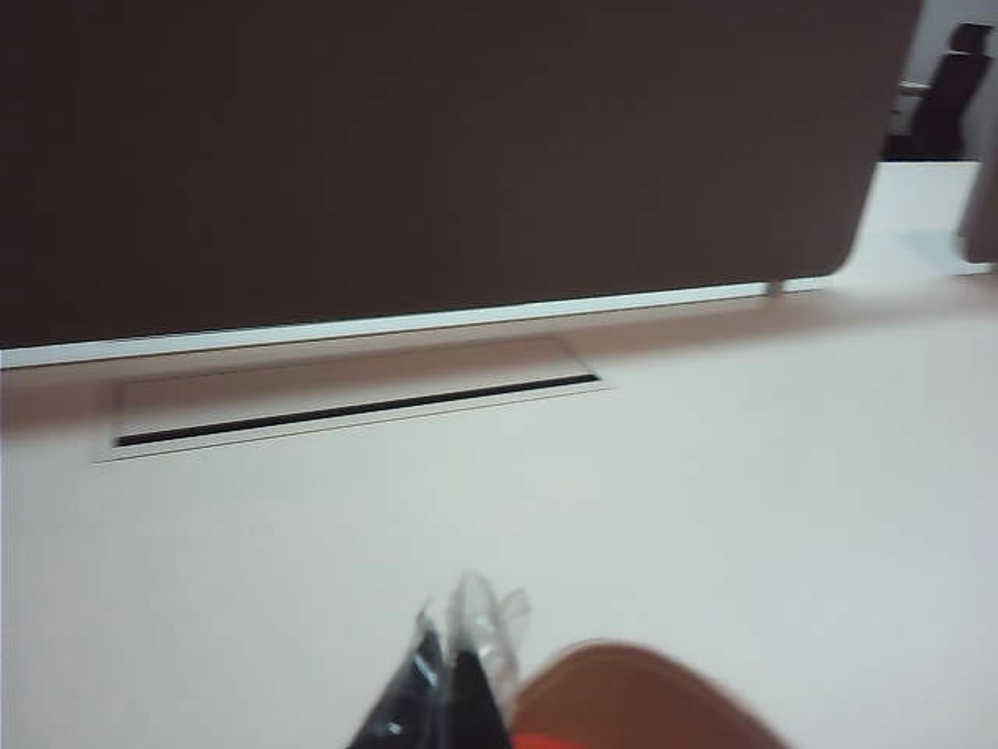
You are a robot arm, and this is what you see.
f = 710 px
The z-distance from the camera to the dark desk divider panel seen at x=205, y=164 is 21.1 inches.
